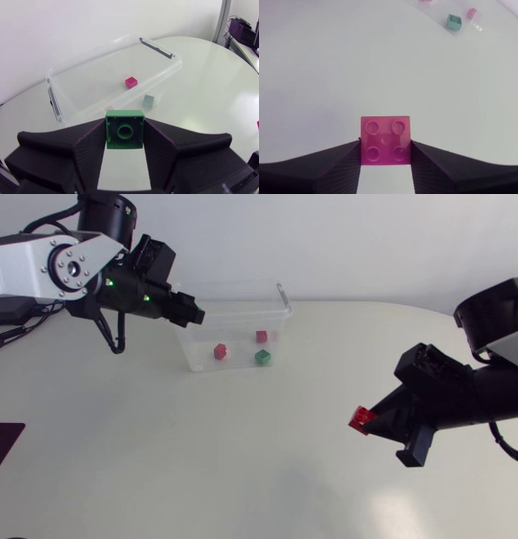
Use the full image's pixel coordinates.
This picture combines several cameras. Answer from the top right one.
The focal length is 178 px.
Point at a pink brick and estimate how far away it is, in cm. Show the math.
Pixel: (385, 138)
Opposite edges: (360, 140), (409, 140)
Size in pixels = 409 - 360 = 49 px
True size ≈ 3.0 cm
Distance from the camera = focal length · true size / size in pixels = 178 · 3.0 / 49 = 10.9 cm
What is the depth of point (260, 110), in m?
0.258
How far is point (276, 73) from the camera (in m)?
0.293
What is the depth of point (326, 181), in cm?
4.8
